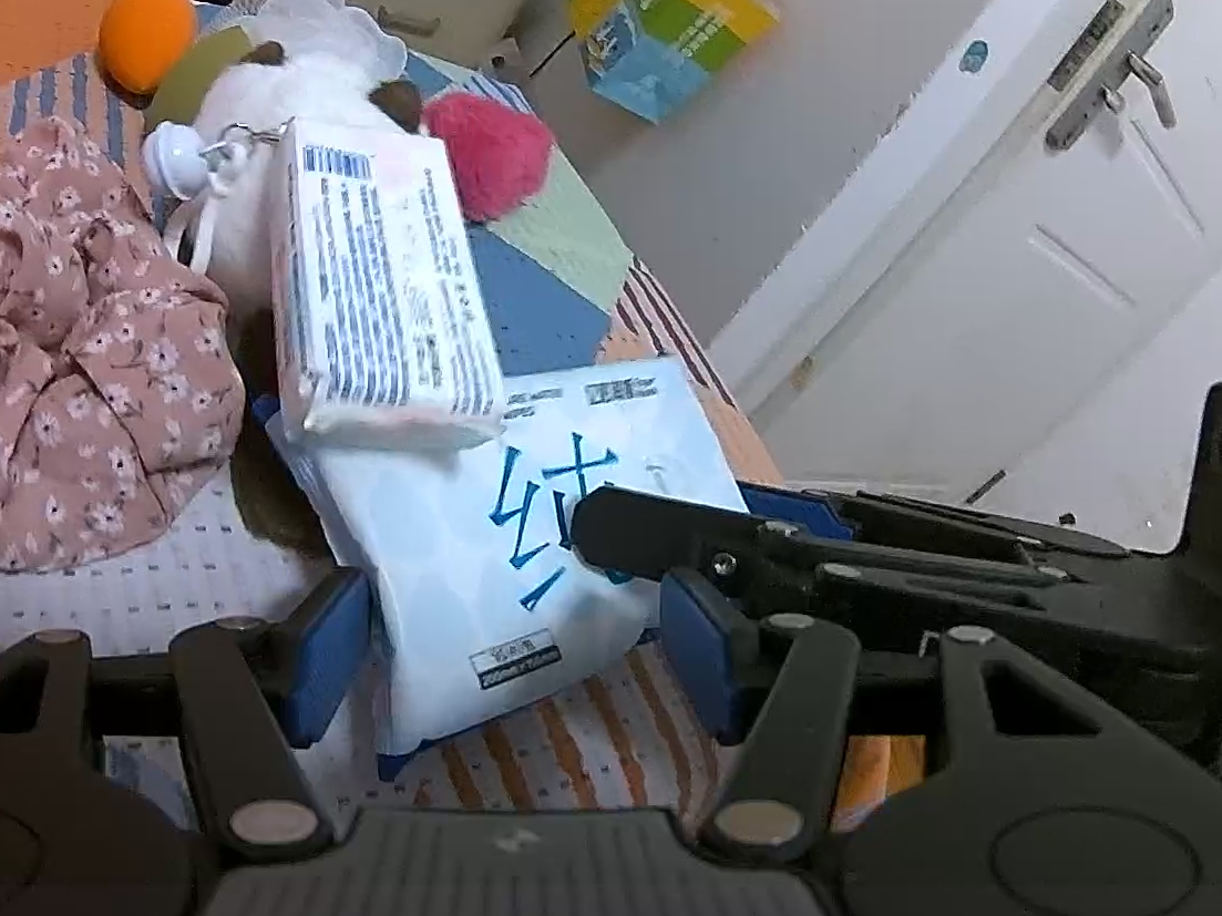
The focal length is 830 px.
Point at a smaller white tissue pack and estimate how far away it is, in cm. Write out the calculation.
Location: (380, 318)
Opposite edges: (275, 288), (477, 278)
Span in pixels = √((477 - 275)² + (288 - 278)²) = 202 px
Real span ≈ 4.3 cm
Depth = focal length · real span / span in pixels = 830 · 4.3 / 202 = 17.7 cm
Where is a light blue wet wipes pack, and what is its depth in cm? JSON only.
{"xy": [497, 618], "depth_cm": 16.5}
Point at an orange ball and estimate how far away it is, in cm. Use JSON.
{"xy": [146, 29], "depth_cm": 26.7}
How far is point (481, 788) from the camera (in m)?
0.17
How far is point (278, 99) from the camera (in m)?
0.20
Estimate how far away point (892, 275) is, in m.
0.84
